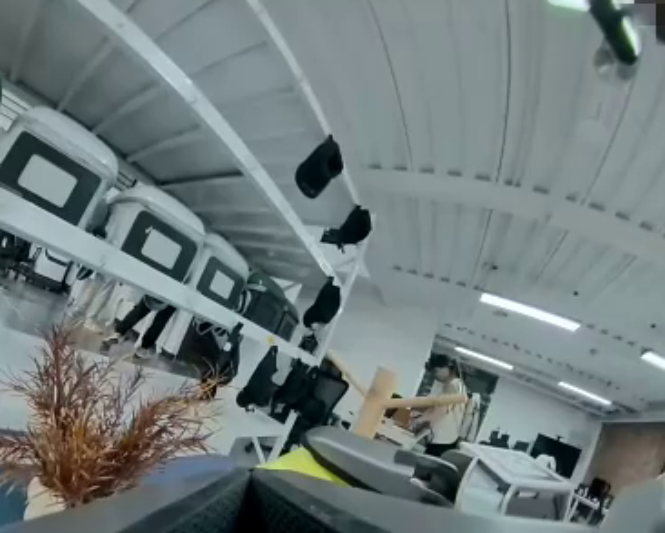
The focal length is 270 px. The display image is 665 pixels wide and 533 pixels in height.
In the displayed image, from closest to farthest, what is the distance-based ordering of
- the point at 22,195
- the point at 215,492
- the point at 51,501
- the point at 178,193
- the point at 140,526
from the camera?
the point at 140,526
the point at 215,492
the point at 51,501
the point at 22,195
the point at 178,193

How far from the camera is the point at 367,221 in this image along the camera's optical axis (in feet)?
4.64

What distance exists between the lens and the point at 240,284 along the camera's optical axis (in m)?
1.05

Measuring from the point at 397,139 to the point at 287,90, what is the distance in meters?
1.57

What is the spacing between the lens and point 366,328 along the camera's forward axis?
477.6 cm

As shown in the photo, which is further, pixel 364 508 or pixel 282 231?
pixel 282 231

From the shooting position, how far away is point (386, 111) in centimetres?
212.5

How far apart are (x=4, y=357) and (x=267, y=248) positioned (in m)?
1.18

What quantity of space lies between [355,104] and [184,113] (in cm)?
179.5

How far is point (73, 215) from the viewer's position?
1.498 ft

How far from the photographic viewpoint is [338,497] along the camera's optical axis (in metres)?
0.07

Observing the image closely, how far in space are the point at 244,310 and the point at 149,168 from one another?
2.297 ft

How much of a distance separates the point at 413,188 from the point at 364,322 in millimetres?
2791

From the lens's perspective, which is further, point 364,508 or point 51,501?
point 51,501

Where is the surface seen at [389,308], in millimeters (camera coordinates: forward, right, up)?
(4928, 1009, -704)

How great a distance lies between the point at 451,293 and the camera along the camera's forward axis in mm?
4290

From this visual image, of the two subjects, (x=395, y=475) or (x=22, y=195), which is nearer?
(x=395, y=475)

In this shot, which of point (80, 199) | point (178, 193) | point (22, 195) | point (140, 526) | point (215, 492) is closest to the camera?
point (140, 526)

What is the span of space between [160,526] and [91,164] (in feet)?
2.43

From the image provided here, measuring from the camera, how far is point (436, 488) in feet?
0.46

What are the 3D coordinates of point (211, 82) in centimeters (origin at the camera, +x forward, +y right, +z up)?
(99.6, -42.7, 77.5)

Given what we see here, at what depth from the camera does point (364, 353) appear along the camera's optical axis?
4.55m

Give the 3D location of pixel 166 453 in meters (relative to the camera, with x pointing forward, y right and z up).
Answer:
(0.206, -0.167, -0.196)
